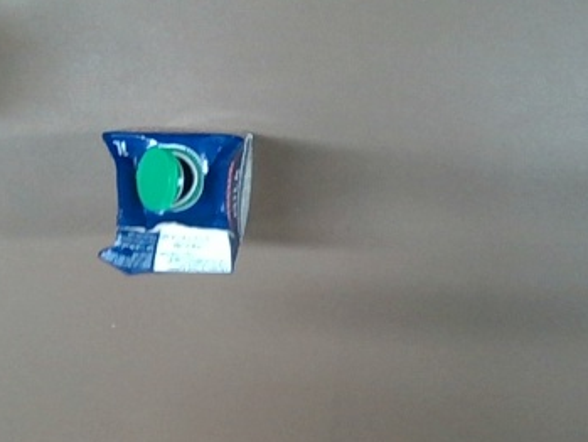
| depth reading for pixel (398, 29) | 0.510 m |
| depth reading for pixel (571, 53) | 0.521 m |
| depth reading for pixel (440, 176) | 0.528 m |
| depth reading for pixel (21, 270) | 0.518 m |
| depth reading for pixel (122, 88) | 0.503 m |
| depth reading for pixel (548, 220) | 0.539 m |
